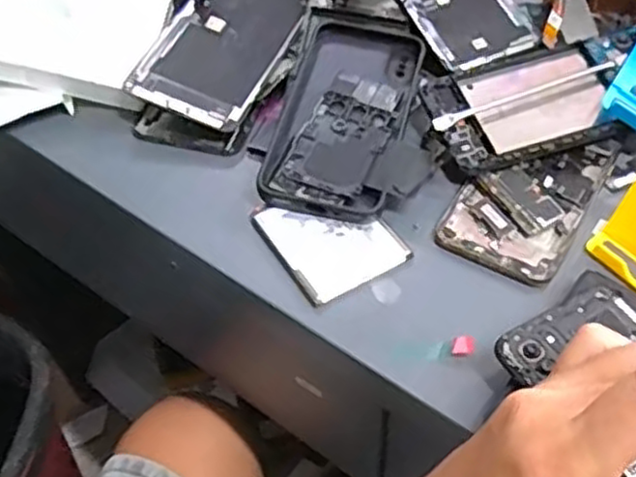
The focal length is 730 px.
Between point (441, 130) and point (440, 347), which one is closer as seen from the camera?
point (440, 347)

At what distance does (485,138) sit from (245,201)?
14.6cm

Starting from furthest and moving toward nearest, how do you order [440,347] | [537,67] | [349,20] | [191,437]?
[191,437], [349,20], [537,67], [440,347]

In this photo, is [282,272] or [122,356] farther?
[122,356]

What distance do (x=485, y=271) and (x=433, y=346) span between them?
0.193 ft

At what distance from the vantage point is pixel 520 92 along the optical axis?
0.46 metres

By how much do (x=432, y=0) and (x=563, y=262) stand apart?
0.21 metres

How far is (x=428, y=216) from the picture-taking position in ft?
1.36

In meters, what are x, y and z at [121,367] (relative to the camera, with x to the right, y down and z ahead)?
(-0.302, 0.200, 1.140)

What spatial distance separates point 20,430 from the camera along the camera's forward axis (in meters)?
0.74

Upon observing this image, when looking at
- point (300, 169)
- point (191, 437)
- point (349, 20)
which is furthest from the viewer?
point (191, 437)

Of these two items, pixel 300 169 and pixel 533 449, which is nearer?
pixel 533 449

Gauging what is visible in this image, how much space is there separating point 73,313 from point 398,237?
2.536 feet

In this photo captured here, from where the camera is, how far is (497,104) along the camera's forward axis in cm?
45.0

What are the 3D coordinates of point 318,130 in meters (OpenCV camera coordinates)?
(0.001, -0.063, 0.437)

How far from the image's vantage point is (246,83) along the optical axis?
475mm

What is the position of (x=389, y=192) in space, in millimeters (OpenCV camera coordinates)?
(40, -25, 410)

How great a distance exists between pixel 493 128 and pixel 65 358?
0.85 metres

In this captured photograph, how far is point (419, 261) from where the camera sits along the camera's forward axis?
399 mm

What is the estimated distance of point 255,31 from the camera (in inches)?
19.86

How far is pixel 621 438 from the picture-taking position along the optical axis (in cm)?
22.3

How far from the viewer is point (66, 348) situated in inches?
42.93

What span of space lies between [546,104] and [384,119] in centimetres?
10.2
